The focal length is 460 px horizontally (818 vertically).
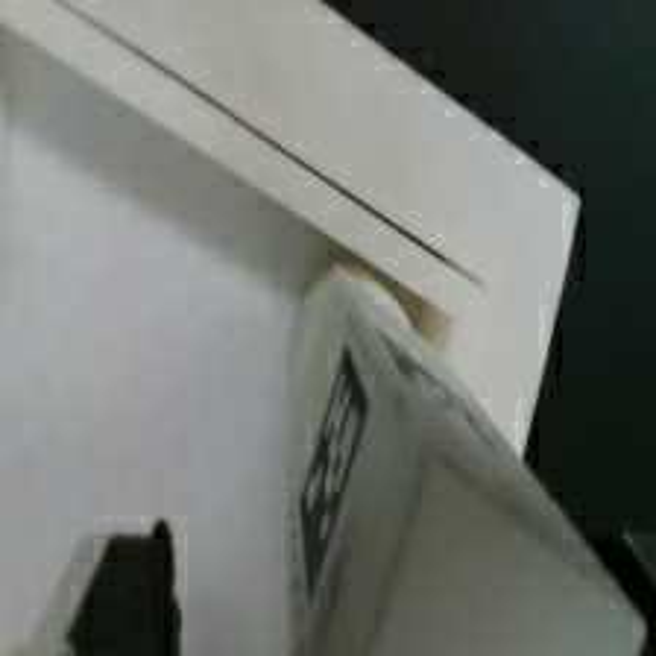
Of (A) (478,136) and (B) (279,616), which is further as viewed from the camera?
(B) (279,616)

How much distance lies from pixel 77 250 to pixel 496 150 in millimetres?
114

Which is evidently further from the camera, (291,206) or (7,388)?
(7,388)

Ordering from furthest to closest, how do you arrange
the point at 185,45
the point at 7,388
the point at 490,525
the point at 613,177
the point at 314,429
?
the point at 613,177
the point at 7,388
the point at 185,45
the point at 314,429
the point at 490,525

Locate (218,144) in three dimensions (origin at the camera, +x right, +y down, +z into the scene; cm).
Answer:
(-2.6, -2.3, 10.7)

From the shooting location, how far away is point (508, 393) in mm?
126

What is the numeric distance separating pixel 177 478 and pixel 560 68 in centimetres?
13.8

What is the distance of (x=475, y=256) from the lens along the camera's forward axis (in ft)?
0.395

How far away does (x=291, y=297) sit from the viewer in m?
0.139

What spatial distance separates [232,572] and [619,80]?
0.151 metres

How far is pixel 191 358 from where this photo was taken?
137mm

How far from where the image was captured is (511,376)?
12.5 cm

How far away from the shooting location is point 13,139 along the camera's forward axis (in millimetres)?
124

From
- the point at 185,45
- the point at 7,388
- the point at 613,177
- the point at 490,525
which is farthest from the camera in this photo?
the point at 613,177

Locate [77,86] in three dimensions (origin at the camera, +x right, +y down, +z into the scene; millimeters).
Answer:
(-69, -36, 125)

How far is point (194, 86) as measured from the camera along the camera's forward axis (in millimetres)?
106

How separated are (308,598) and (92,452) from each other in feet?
0.315

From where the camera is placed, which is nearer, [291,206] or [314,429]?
[314,429]

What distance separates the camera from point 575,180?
0.492 ft

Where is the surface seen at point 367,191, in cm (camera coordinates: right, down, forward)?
(0.9, -1.8, 11.4)

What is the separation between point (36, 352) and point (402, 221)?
0.104 m

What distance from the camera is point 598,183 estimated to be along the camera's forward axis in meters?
0.151

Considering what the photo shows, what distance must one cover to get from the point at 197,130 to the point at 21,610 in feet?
0.335
